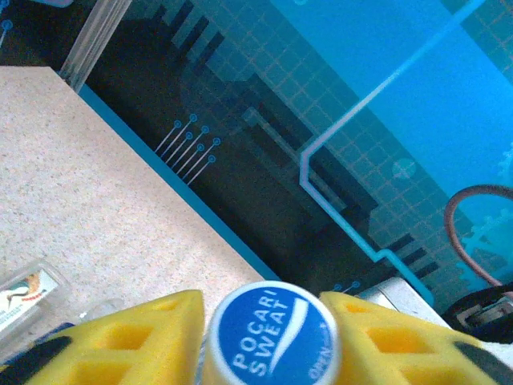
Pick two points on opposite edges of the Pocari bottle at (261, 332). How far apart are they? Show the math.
Physical size ≈ 2.9 cm
Opposite edges: (208, 332), (337, 332)
Size in pixels = 337 − 208 = 129 px
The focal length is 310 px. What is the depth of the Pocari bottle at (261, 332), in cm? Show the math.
Depth = focal length × physical size ÷ size in pixels = 310 × 2.9 ÷ 129 = 7.0 cm
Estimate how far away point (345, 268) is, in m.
0.727
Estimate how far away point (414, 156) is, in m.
0.603
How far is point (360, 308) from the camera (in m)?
0.078
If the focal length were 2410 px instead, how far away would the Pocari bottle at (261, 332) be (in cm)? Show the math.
Depth = focal length × physical size ÷ size in pixels = 2410 × 2.9 ÷ 129 = 54.2 cm
